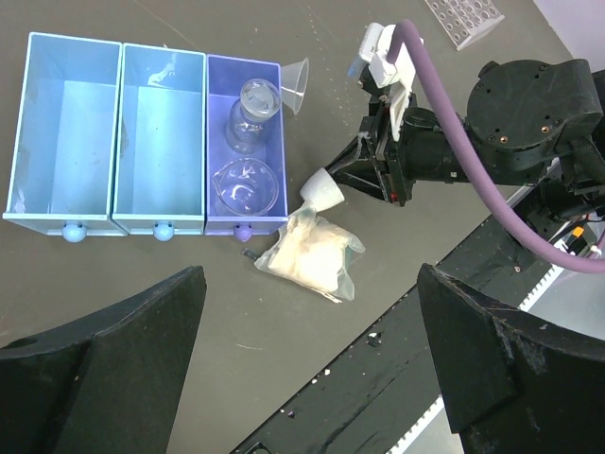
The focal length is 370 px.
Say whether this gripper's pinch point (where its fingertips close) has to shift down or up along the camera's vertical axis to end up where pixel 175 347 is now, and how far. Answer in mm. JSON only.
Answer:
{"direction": "down", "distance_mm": 19}

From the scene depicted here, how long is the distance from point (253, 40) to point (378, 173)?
0.830 feet

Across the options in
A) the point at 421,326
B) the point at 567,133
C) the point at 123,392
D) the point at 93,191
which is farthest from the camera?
the point at 421,326

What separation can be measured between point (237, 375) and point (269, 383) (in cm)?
3.5

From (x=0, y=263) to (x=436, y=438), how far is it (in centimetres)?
48.9

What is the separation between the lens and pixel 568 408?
0.061 m

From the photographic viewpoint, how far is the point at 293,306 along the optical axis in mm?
408

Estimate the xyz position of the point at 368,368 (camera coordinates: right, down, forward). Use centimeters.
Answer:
(6.9, 15.9, 41.6)

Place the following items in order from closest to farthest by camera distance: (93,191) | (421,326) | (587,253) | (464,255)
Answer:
(93,191) < (421,326) < (464,255) < (587,253)

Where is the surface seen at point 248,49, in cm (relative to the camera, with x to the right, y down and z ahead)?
(-7.3, -21.9, 45.2)

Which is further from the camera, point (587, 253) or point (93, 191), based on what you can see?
point (587, 253)

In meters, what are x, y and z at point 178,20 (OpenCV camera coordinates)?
(-0.153, -0.245, 0.433)

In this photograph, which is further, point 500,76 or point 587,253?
point 587,253

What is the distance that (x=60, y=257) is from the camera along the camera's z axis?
0.352 meters

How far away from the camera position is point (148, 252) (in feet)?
1.234

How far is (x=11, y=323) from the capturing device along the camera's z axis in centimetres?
33.2

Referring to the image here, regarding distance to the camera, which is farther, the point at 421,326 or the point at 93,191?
the point at 421,326

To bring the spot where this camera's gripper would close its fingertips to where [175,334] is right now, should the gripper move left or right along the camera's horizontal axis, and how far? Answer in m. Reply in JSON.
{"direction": "left", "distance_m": 0.043}

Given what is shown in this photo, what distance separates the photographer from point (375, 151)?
31.9 cm

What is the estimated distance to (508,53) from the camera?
0.584 metres

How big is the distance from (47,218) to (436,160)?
1.049 feet

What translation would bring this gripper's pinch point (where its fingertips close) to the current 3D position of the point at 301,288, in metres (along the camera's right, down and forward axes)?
(-0.008, 0.050, 0.266)

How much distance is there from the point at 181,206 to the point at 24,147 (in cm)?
14.1

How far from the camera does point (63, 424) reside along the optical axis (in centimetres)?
6.8

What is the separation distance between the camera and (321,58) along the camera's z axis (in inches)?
18.90

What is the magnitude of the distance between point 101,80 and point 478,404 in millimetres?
439

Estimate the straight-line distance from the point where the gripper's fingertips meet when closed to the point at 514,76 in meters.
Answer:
0.187
